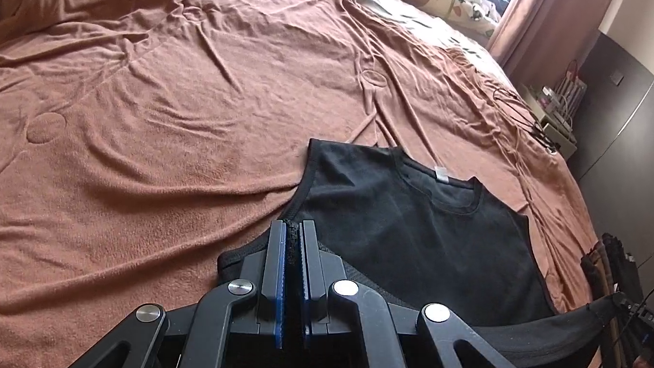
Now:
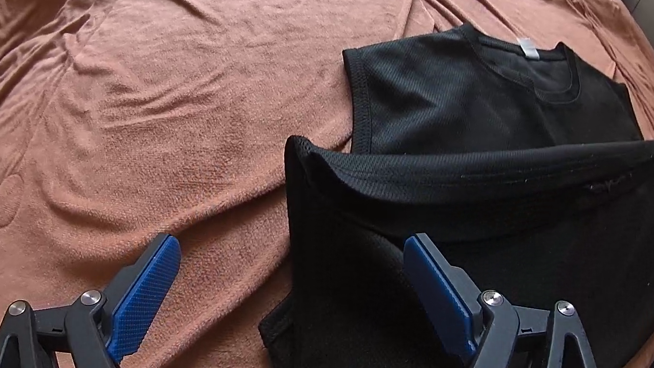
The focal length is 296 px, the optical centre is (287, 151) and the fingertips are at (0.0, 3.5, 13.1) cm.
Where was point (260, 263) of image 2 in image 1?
[227, 228]
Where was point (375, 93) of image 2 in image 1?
[320, 167]
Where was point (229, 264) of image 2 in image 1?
[209, 223]
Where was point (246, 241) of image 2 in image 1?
[222, 215]
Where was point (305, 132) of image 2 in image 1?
[273, 174]
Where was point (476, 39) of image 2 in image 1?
[400, 158]
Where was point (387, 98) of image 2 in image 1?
[326, 172]
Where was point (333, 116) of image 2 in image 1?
[291, 171]
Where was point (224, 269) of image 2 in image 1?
[204, 225]
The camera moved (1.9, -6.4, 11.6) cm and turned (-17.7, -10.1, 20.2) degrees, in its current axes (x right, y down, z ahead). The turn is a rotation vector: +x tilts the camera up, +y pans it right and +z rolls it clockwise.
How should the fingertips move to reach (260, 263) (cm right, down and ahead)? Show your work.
Match in image 1: (227, 228)
Lens distortion: small
With the camera's turn undone = (227, 228) rotated by (17.7, 10.1, -20.2) degrees = (294, 142)
Disparity in y = 142 - 263 = -121 px
Pixels from centre = 142 - 151 = -9 px
Depth = (focal length * move down - pixels from centre * move ahead) / disparity = (296 * (-6.4) - (-9) * 11.6) / (-121) = (-1894.4 - (-104.4)) / (-121) = -1790 / (-121) = 14.8 cm
Right of the camera ~ -1.4 cm
Down from the camera ~ 5.9 cm
From the fingertips = (right, down, depth) - fingertips = (-1.4, 5.9, 14.8) - (0.0, 3.5, 13.1) = (-1.4, 2.4, 1.7) cm
Between the fingers? no
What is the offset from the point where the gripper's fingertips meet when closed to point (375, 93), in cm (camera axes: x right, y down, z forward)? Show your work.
Match in image 1: (320, 167)
Lens distortion: too large to triangulate
Depth ~ 19.4 cm
Right of the camera ~ 6.0 cm
Down from the camera ~ -4.0 cm
From the fingertips = (right, down, depth) - fingertips = (6.0, -4.0, 19.4) - (0.0, 3.5, 13.1) = (6.0, -7.5, 6.3) cm
Between the fingers? no
